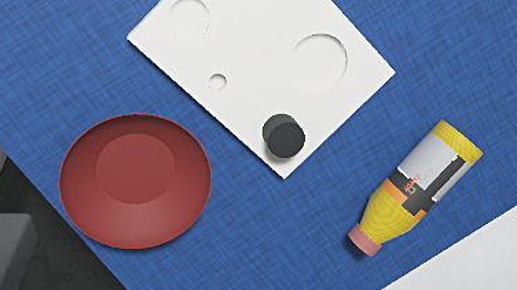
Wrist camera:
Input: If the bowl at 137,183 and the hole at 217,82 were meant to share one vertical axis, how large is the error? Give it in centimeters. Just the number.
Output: 10.3
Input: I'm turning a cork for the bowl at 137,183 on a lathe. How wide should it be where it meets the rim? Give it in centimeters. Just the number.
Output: 12.0
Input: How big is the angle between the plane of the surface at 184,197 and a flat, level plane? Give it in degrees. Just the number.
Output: 40
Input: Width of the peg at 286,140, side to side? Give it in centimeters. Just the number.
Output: 3.2
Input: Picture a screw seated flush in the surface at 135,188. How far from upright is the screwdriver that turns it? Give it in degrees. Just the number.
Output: 0
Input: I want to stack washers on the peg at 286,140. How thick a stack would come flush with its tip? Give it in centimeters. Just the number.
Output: 2.2
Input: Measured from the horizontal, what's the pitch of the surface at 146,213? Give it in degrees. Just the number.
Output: 36
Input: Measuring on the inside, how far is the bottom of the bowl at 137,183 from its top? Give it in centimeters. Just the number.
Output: 2.6
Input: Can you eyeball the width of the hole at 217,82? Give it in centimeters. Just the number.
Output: 1.6
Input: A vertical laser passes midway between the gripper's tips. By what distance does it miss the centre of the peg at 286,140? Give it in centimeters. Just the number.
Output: 16.2
